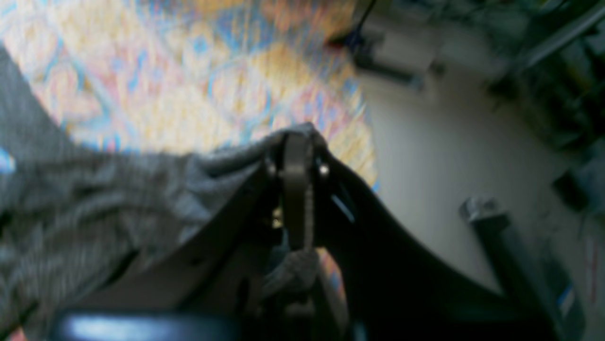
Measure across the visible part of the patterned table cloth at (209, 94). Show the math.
Physical span ≈ 40.9 cm
Edges: (35, 94), (361, 94)
Span in pixels = 361 − 35 = 326 px
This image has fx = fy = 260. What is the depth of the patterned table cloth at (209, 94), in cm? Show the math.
Distance = focal length × physical span ÷ span in pixels = 260 × 40.9 ÷ 326 = 32.6 cm
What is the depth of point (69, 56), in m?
0.28
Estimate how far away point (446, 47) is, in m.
0.64
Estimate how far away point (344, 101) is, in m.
0.41
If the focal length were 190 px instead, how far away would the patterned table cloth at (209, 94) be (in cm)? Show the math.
Distance = focal length × physical span ÷ span in pixels = 190 × 40.9 ÷ 326 = 23.8 cm
